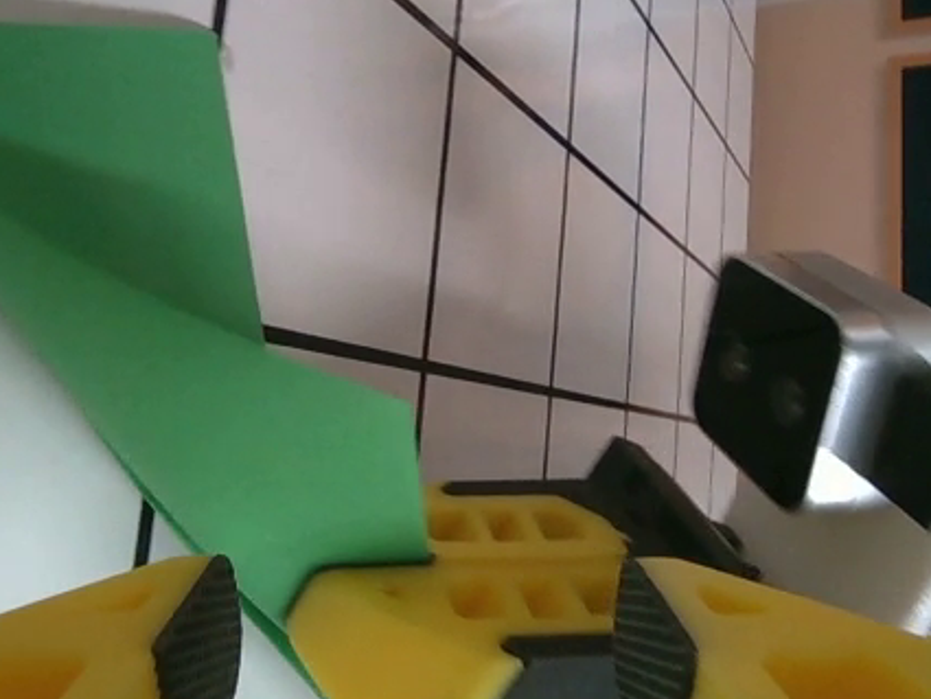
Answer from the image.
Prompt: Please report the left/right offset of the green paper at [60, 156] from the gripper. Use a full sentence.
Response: Compared with the fingertips, the green paper at [60, 156] sits off to the side by 6.2 cm to the left.

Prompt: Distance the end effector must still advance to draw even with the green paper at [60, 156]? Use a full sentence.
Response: The fingertips would draw even with the green paper at [60, 156] after a forward move of 7.1 cm.

